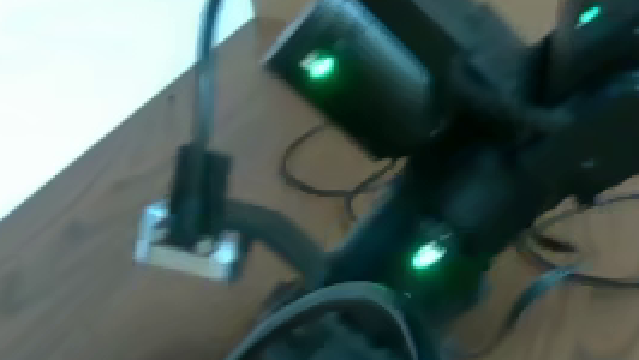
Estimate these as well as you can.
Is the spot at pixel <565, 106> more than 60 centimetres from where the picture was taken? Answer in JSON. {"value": false}
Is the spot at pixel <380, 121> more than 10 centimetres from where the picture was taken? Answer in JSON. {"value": true}
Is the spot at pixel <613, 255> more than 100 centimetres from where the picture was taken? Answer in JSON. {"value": false}
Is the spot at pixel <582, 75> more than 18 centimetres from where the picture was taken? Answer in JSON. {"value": true}
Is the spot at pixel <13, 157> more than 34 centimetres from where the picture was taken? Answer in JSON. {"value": true}
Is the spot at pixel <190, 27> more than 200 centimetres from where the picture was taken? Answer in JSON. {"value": false}
